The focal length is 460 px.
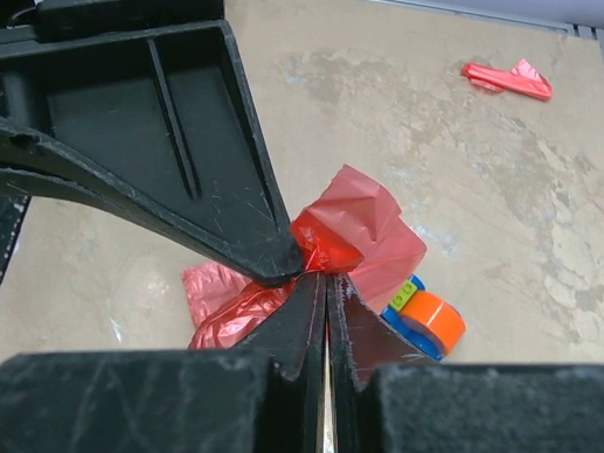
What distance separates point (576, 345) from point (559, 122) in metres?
0.295

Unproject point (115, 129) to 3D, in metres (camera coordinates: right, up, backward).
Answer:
(-0.056, 0.029, -0.140)

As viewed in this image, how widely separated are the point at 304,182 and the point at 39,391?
1.642 ft

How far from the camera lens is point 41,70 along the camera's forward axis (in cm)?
13.3

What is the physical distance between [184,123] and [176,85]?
0.013m

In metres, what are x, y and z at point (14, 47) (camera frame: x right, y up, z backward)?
(-0.078, 0.049, -0.128)

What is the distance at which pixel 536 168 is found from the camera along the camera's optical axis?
560 mm

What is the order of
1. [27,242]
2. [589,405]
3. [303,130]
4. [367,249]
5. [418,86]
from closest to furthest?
[589,405], [367,249], [27,242], [303,130], [418,86]

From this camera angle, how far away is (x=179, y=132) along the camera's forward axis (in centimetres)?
13.7

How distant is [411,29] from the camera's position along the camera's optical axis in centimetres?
63.0

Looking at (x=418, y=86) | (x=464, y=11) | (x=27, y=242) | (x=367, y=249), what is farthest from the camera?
(x=464, y=11)

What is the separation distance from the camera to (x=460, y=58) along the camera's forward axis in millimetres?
617

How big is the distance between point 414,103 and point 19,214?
0.470 metres

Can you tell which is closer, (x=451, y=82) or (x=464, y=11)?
(x=451, y=82)

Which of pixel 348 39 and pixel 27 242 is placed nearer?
pixel 27 242

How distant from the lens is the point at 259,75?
58.0 cm

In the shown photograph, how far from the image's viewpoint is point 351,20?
627mm

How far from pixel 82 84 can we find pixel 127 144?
0.023m

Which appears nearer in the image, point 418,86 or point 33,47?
point 33,47

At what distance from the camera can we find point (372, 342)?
0.084m

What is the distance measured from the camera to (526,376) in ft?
0.104

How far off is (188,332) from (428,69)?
1.465ft

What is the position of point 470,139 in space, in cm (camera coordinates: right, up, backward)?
(21.4, 11.1, -56.9)
